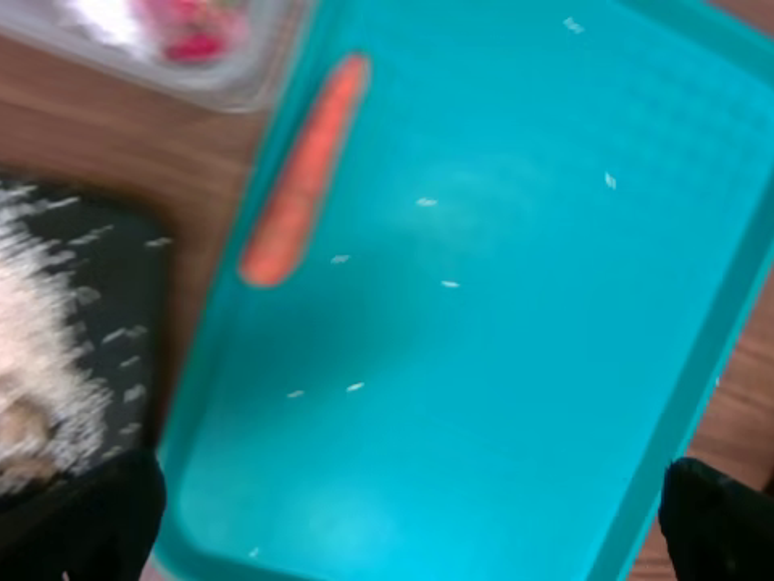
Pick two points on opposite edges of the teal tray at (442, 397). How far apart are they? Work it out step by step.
Real size ≈ 30.0 cm
Edge pixels: (240, 215), (709, 392)
Apparent size = √((709 - 240)² + (392 - 215)²) = 501 px
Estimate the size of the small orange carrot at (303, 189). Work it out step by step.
Real size ≈ 13.0 cm
Edge pixels: (257, 285), (366, 58)
Apparent size = √((366 - 257)² + (285 - 58)²) = 252 px
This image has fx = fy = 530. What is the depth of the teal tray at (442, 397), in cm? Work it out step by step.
Distance = focal length · real size / apparent size = 530 · 30.0 / 501 = 31.7 cm
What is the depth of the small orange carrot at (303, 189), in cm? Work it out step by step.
Distance = focal length · real size / apparent size = 530 · 13.0 / 252 = 27.3 cm
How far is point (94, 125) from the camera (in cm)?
26.6
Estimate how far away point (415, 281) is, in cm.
30.0
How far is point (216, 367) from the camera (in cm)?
29.1
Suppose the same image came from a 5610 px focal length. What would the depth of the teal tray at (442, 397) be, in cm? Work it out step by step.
Distance = focal length · real size / apparent size = 5610 · 30.0 / 501 = 335.9 cm
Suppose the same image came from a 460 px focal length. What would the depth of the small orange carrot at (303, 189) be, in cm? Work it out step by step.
Distance = focal length · real size / apparent size = 460 · 13.0 / 252 = 23.7 cm
